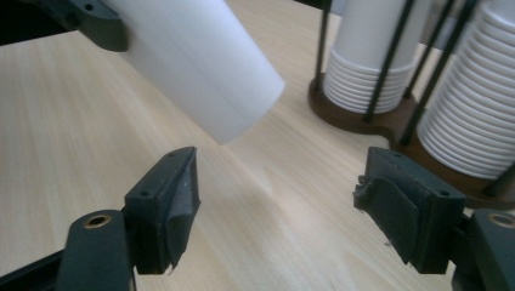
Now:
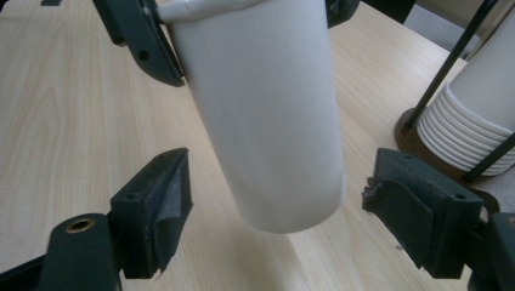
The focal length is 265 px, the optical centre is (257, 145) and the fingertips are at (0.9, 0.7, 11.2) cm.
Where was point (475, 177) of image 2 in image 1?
[371, 116]
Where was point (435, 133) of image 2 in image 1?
[335, 89]
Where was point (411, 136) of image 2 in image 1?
[319, 97]
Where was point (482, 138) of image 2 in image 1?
[364, 82]
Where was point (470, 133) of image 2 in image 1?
[356, 81]
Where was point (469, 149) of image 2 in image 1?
[359, 94]
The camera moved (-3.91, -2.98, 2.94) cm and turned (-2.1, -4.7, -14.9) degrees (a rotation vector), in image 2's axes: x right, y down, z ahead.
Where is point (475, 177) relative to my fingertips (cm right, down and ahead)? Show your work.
Same point in image 1: (371, 116)
Lens distortion: small
Without the rotation = (371, 116) rotated by (2.1, 4.7, 14.9) degrees = (403, 139)
Disparity in x = 403 - 475 = -72 px
Pixels from centre = 403 - 257 = 146 px
Depth = (focal length * move right - pixels from centre * move ahead) / disparity = (265 * (-3.91) - 146 * 2.94) / (-72) = (-1036.15 - 429.24) / (-72) = -1465.39 / (-72) = 20.4 cm
Right of the camera ≈ 17.0 cm
Down from the camera ≈ 2.5 cm
From the fingertips = (right, down, depth) - fingertips = (17.0, 2.5, 20.4) - (0.9, 0.7, 11.2) = (16.1, 1.8, 9.2) cm
Between the fingers? no
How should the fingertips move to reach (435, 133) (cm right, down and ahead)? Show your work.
Same point in image 1: (335, 89)
Lens distortion: small
Without the rotation = (335, 89) rotated by (2.1, 4.7, 14.9) degrees = (373, 103)
Disparity in x = 373 - 435 = -62 px
Pixels from centre = 373 - 257 = 116 px
Depth = (focal length * move right - pixels from centre * move ahead) / disparity = (265 * (-3.91) - 116 * 2.94) / (-62) = (-1036.15 - 341.04) / (-62) = -1377.19 / (-62) = 22.2 cm
Right of the camera ≈ 15.1 cm
Down from the camera ≈ -1.0 cm
From the fingertips = (right, down, depth) - fingertips = (15.1, -1.0, 22.2) - (0.9, 0.7, 11.2) = (14.2, -1.7, 11.0) cm
Between the fingers? no
